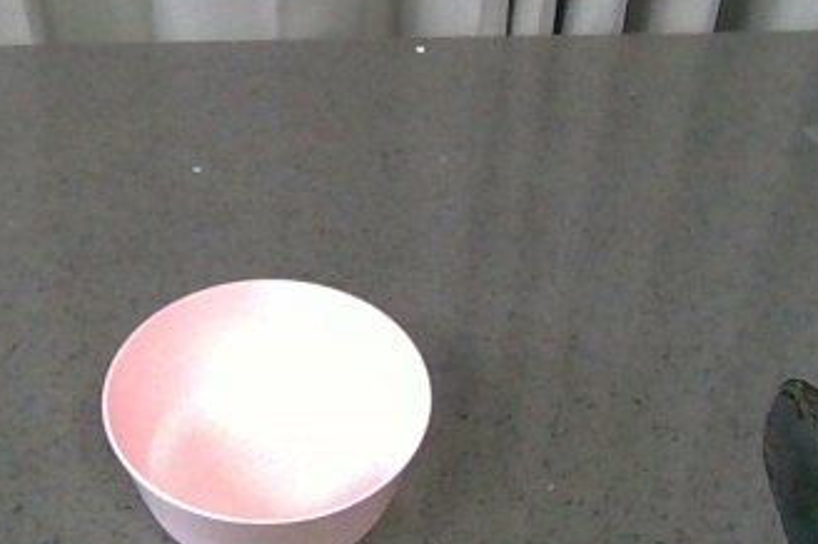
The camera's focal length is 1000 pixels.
- In the direction the fingers point, how far is the bowl at (263, 403) ahead of the jaws (millimeters)? Leave out the unit.
= 239
- Give me the side offset to the bowl at (263, 403), measured from the fingertips. Report lengths in millimeters.
= left by 13
